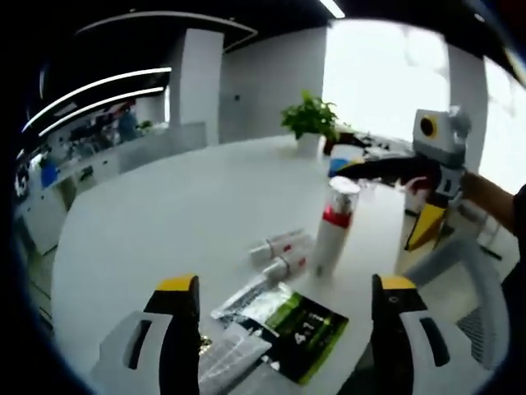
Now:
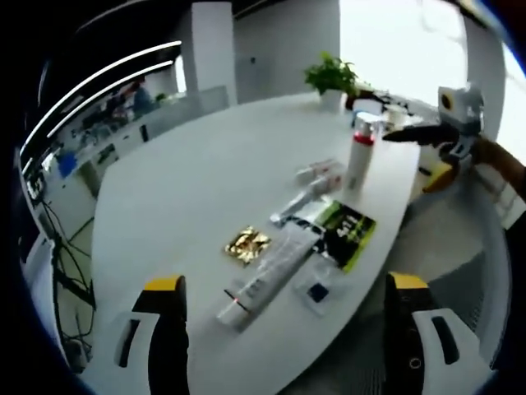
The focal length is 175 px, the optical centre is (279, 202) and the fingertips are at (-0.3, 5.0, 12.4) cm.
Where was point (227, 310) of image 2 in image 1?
out of view
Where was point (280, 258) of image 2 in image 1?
[216, 370]
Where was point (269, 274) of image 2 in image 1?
[204, 385]
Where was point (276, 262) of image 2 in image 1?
[211, 375]
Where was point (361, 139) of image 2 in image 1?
[333, 218]
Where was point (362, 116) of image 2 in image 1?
[337, 185]
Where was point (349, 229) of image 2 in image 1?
[311, 332]
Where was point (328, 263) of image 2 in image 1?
[279, 376]
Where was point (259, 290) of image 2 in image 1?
out of view
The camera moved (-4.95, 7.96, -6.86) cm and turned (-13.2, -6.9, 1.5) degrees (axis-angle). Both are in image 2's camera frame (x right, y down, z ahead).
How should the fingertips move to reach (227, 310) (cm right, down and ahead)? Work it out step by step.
In image 1: out of view, so can't triangulate
Estimated depth ≈ 17.3 cm
Right of the camera ≈ -6.2 cm
Down from the camera ≈ 12.9 cm
From the fingertips = (right, down, depth) - fingertips = (-6.2, 12.9, 17.3) - (-0.3, 5.0, 12.4) = (-5.9, 7.9, 4.9) cm
Between the fingers? no
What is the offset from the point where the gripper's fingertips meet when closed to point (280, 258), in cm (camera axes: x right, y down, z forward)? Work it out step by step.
In image 1: (216, 370)
Lens distortion: too large to triangulate
Estimated depth ≈ 22.6 cm
Right of the camera ≈ 0.1 cm
Down from the camera ≈ 7.5 cm
From the fingertips = (right, down, depth) - fingertips = (0.1, 7.5, 22.6) - (-0.3, 5.0, 12.4) = (0.4, 2.5, 10.2) cm
Between the fingers? no
